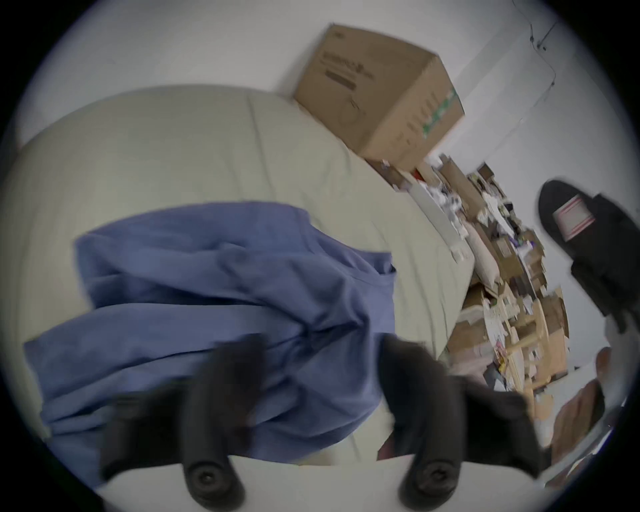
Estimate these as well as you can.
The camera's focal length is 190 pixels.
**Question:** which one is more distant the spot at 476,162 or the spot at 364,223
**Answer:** The spot at 476,162

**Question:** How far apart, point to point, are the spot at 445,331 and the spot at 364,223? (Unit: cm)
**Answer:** 30.9 centimeters

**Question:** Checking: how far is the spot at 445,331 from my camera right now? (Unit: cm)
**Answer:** 34.7 centimeters

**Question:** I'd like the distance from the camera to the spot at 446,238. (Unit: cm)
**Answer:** 61.3 centimeters

